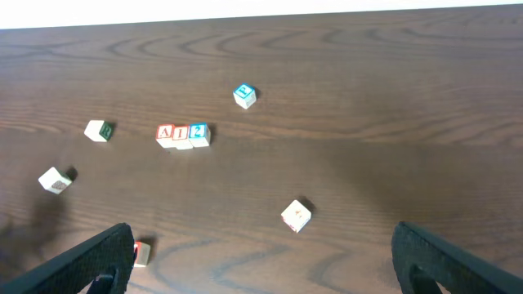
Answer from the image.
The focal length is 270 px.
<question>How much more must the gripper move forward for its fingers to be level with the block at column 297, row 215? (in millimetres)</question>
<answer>223 mm</answer>
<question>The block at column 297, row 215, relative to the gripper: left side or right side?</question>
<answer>right</answer>
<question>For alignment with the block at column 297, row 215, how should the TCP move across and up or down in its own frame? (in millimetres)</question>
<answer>51 mm right, 169 mm down</answer>
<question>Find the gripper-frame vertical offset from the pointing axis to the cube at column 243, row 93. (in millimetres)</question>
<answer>44 mm down</answer>
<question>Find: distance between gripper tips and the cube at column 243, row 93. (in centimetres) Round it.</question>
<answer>42 cm</answer>
